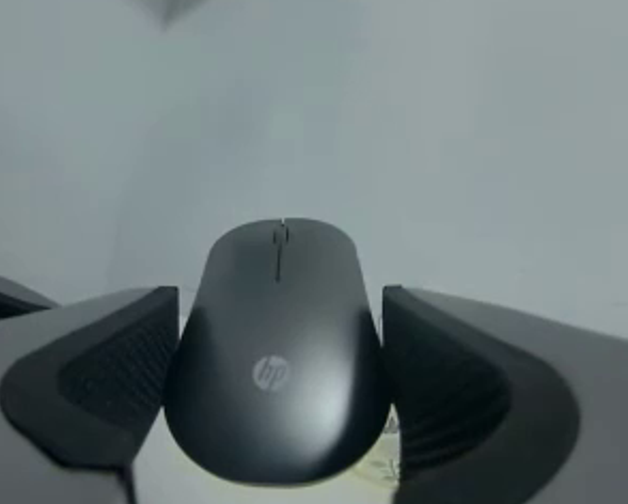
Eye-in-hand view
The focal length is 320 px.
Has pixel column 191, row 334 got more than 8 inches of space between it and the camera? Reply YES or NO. NO
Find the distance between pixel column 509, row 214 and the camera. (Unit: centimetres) 68.8 centimetres
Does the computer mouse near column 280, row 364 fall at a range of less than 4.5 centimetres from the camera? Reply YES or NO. NO
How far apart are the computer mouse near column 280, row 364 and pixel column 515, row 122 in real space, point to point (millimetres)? 798 millimetres
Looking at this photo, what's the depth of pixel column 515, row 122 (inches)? 25.7 inches
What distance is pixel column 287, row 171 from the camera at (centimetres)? 74.4 centimetres
